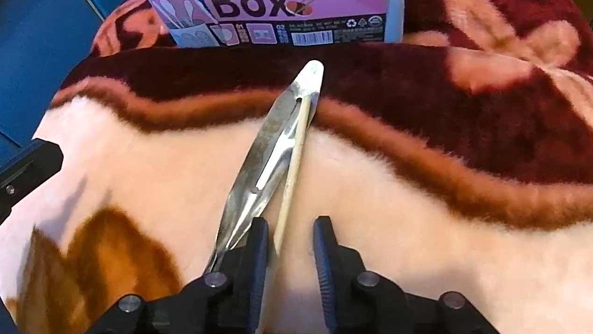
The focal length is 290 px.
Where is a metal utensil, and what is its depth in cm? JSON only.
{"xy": [263, 171], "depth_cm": 13.9}
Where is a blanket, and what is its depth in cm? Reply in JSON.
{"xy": [475, 154], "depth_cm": 11.9}
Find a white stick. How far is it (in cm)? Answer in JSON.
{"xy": [304, 110], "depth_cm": 14.7}
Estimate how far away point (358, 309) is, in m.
0.07
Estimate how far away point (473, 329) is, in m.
0.05
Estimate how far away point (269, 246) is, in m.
0.12
